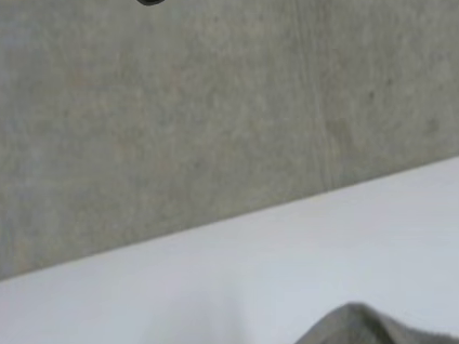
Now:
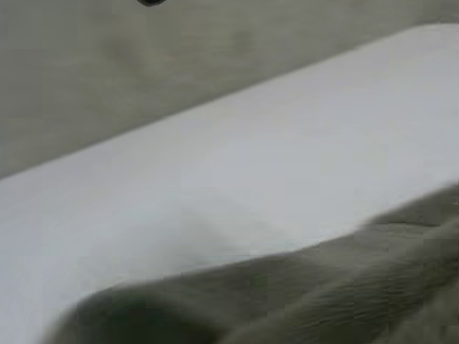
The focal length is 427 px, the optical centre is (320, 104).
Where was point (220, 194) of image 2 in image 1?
[403, 272]
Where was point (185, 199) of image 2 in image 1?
[377, 269]
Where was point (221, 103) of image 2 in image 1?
[402, 178]
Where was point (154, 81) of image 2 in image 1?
[353, 154]
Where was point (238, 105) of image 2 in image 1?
[416, 184]
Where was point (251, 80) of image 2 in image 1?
[428, 159]
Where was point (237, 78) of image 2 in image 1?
[417, 156]
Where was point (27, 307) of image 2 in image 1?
[284, 323]
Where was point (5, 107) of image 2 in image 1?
[258, 165]
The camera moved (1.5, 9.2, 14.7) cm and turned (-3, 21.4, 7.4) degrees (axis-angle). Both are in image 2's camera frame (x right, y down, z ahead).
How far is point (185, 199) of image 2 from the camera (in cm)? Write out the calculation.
In image 1: (377, 269)
Lens distortion: small
Without the rotation = (377, 269) rotated by (3, -21.4, -7.4) degrees = (236, 247)
Shift in x = 236 − 185 = 51 px
Pixels from centre = 236 − 320 = -84 px
Depth = (focal length × move right − pixels from centre × move ahead) / shift = (427 × 1.5 − (-84) × 14.7) / 51 = (640.5 − (-1234.8)) / 51 = 1875.3 / 51 = 36.8 cm
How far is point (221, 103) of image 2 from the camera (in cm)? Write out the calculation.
In image 1: (402, 178)
Lens distortion: small
Without the rotation = (402, 178) rotated by (3, -21.4, -7.4) degrees = (248, 154)
Shift in y = 154 − 103 = 51 px
Pixels from centre = 154 − 104 = 50 px
Depth = (focal length × move down − pixels from centre × move ahead) / shift = (427 × 9.2 − 50 × 14.7) / 51 = (3928.4 − 735) / 51 = 3193.4 / 51 = 62.6 cm
